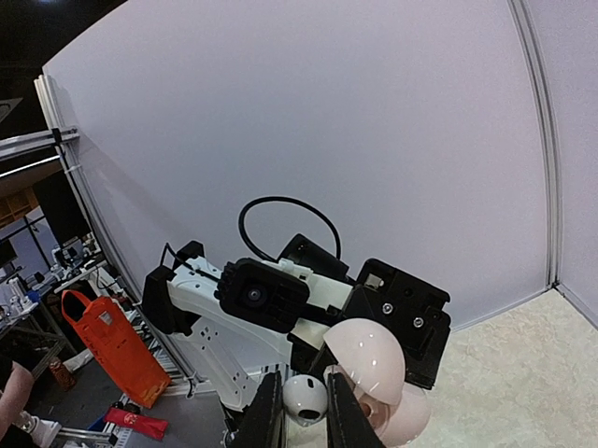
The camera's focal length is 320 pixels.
Input: Estimate the camera's range to the spot at pixel (515,403).
(A) 781 millimeters (B) 424 millimeters
Output: (B) 424 millimeters
Input: Quick one: depth of the spot at pixel (256,59)?
(A) 968 millimeters (B) 527 millimeters
Output: (B) 527 millimeters
Input: Say the depth of the spot at pixel (489,163).
(A) 290 millimeters (B) 576 millimeters (C) 146 millimeters (D) 1144 millimeters
Output: (B) 576 millimeters
